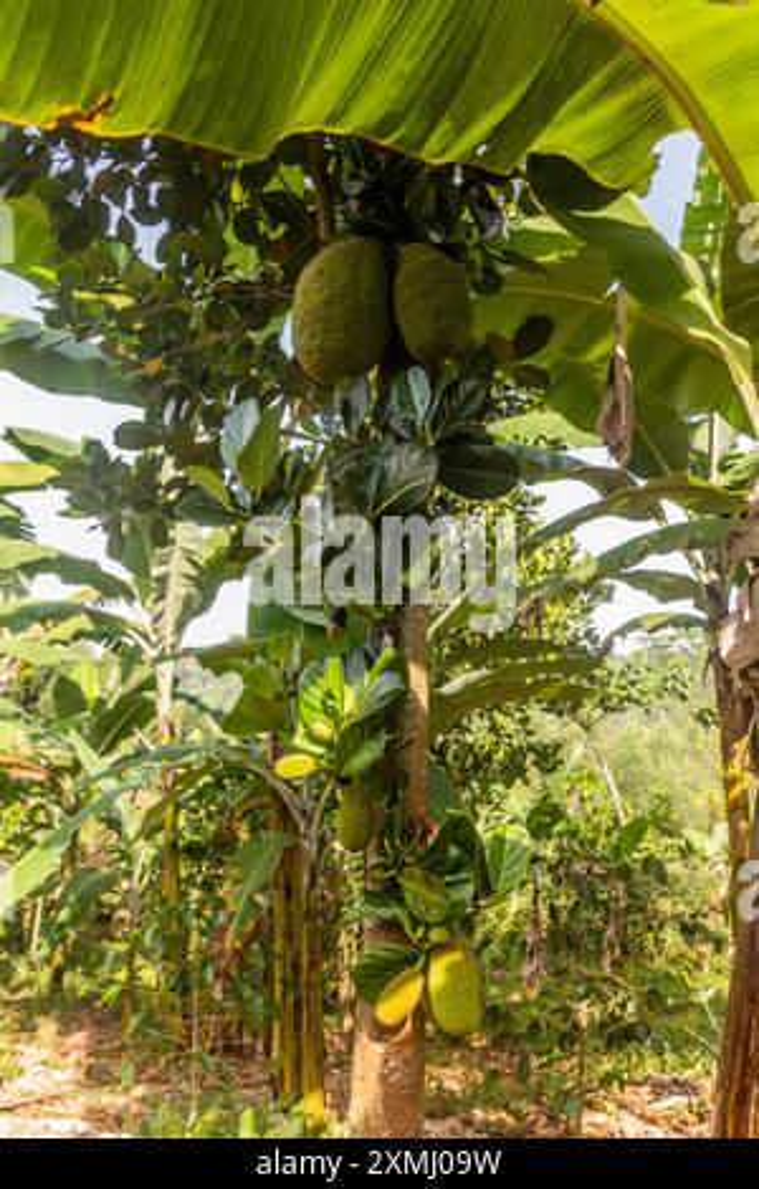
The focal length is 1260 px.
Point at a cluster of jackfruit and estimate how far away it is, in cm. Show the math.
Position in the image: (370, 309)
Edges: (294, 322), (469, 294)
Apparent span = √((469 − 294)² + (322 − 294)²) = 177 px
Actual span ≈ 41.9 cm
Depth = focal length × actual span ÷ apparent span = 1260 × 41.9 ÷ 177 = 298.3 cm
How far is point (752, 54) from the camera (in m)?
3.482
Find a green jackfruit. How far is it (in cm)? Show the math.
Position in the image: (342, 312)
Edges: (330, 385), (355, 239)
Apparent span = √((355 − 330)² + (385 − 239)²) = 148 px
Actual span ≈ 35.4 cm
Depth = focal length × actual span ÷ apparent span = 1260 × 35.4 ÷ 148 = 301.4 cm
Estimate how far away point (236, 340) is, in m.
3.649
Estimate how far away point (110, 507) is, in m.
3.871
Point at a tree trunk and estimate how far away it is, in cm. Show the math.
Position in the image: (370, 1038)
Edges: (385, 1134), (421, 608)
Apparent span = √((421 − 385)² + (1134 − 608)²) = 527 px
Actual span ≈ 121.1 cm
Depth = focal length × actual span ÷ apparent span = 1260 × 121.1 ÷ 527 = 289.5 cm
